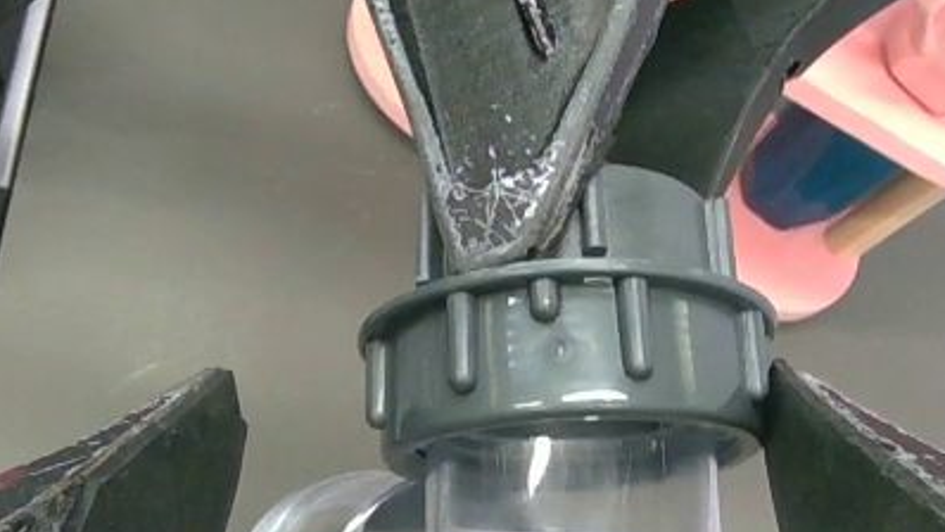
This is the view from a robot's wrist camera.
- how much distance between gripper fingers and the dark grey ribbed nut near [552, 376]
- 25 mm
